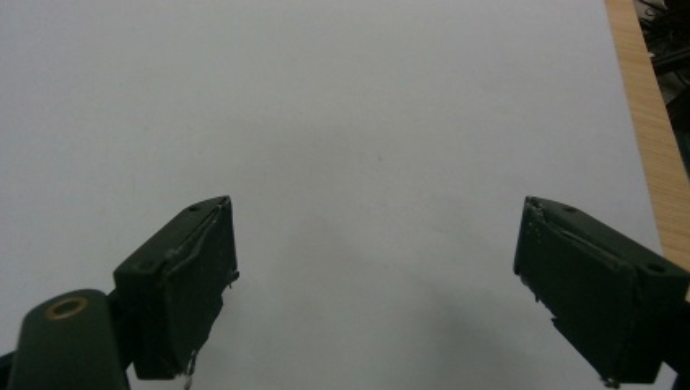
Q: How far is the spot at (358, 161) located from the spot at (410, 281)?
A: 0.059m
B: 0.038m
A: A
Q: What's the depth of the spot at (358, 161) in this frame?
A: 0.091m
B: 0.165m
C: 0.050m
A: B
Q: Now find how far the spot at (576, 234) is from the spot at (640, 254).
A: 0.012m
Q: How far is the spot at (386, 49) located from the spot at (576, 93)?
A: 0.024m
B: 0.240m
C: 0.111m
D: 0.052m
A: C
